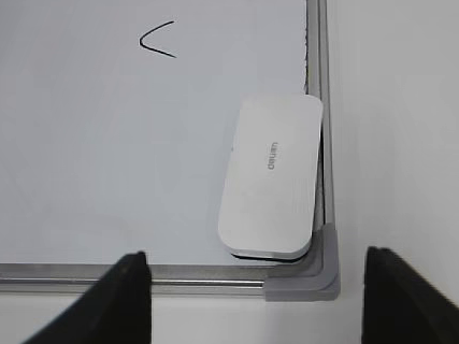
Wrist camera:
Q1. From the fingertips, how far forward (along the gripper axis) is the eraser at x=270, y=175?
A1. Around 8.4in to go.

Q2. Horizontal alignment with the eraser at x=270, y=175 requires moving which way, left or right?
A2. right

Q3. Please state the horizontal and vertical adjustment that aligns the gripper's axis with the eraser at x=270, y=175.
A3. Shift 0.6in right and 2.7in down.

